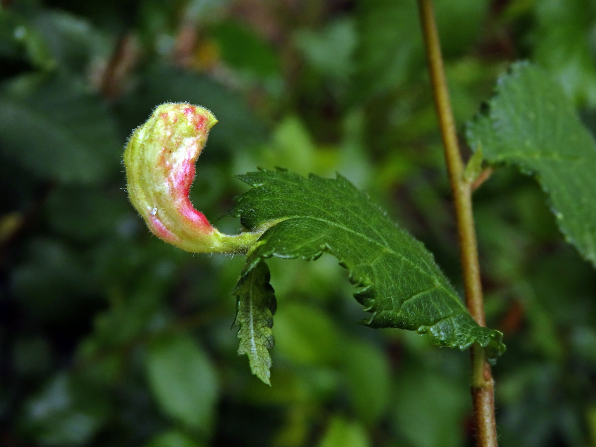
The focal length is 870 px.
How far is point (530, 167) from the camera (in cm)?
11.2
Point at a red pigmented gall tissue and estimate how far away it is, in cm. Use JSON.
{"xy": [170, 175], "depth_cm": 8.5}
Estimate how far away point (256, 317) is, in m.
0.08
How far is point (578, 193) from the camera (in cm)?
11.2
